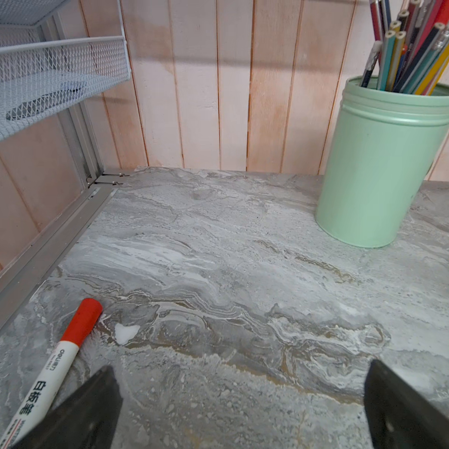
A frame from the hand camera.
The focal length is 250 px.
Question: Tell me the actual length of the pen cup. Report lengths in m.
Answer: 0.153 m.

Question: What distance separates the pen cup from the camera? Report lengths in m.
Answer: 0.225 m.

